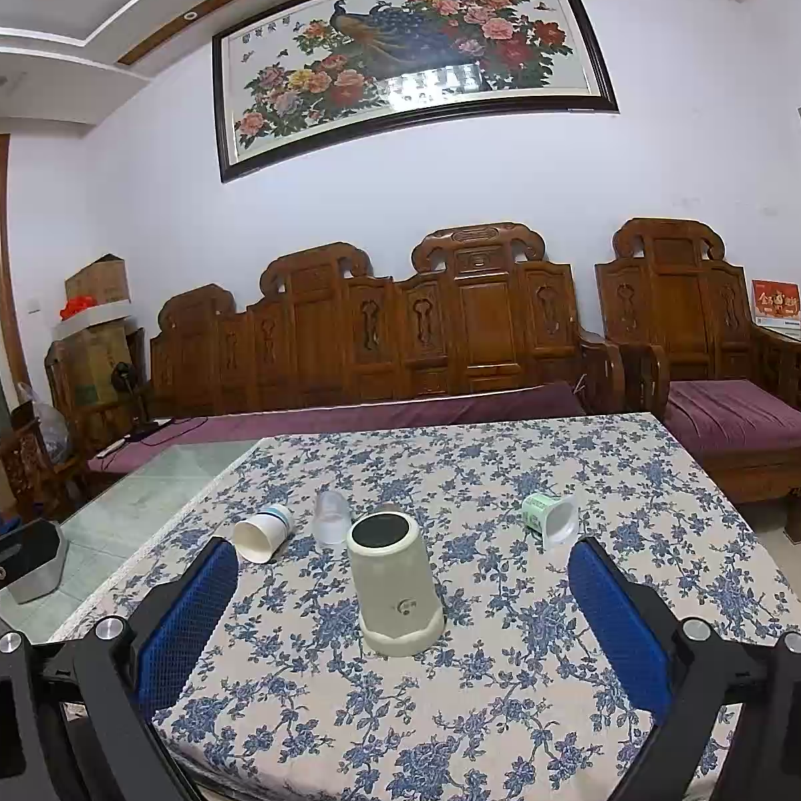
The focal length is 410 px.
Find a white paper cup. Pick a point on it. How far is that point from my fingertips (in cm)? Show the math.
Where the fingertips would meet: pixel (406, 541), depth ≈ 12.9 cm
White paper cup: pixel (259, 537), depth ≈ 54.6 cm
Forward = object depth - fingertip depth = 54.6 - 12.9 = 41.7 cm
Right of the fingertips ≈ -20.6 cm
Down from the fingertips ≈ 11.8 cm
Straight-line distance = √(forward² + right² + down²) = √(41.7² + (-20.6)² + 11.8²) = 48.0 cm
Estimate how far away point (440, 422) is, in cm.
130.1
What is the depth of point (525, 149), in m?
1.304
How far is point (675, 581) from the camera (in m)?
0.380
